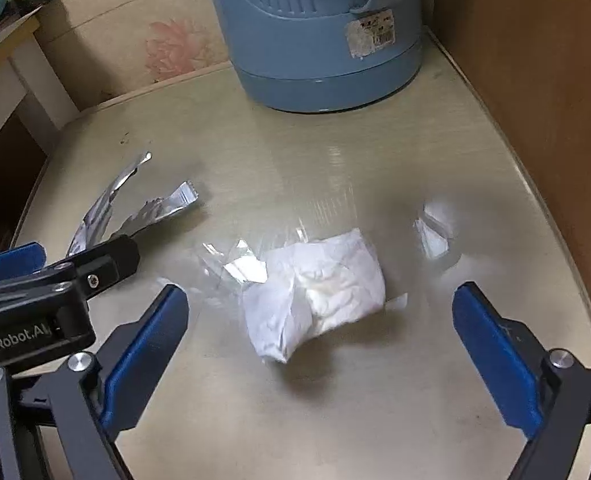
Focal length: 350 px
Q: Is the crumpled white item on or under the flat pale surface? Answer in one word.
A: On
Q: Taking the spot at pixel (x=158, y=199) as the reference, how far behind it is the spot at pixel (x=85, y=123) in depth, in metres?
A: ~0.106 meters.
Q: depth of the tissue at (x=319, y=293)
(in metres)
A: ~0.147 meters.
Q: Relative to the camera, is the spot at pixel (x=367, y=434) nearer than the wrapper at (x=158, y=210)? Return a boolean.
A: True
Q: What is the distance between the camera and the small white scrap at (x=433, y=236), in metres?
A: ~0.167 meters.
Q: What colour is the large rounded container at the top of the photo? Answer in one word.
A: Blue
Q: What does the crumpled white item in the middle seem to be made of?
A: It seems to be made of thin paper, like tissue.
